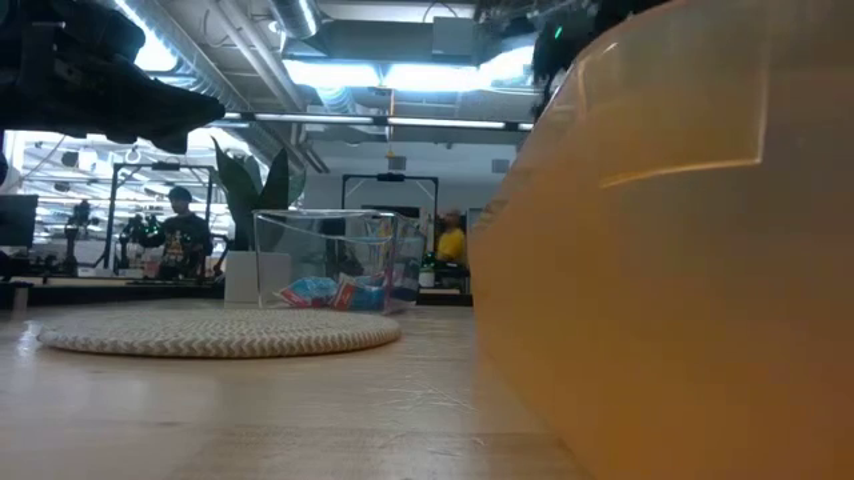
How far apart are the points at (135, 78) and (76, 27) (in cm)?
6.5
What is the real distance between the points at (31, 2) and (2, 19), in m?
0.028
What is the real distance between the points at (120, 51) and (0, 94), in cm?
9.7
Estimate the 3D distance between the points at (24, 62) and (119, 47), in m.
0.111
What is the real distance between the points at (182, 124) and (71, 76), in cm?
8.9
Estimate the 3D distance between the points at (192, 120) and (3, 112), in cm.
14.7
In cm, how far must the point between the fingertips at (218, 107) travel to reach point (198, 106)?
1.8
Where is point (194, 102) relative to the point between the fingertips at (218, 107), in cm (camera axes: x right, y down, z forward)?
-1.4, 0.0, -1.4
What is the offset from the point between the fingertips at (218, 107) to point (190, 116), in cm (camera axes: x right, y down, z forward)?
-1.9, 1.2, -1.2
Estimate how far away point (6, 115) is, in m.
0.370
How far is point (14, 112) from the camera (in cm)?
36.8
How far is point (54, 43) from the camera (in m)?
0.299
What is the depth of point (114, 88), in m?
0.350
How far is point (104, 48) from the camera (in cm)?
38.0
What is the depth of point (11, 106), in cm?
36.5
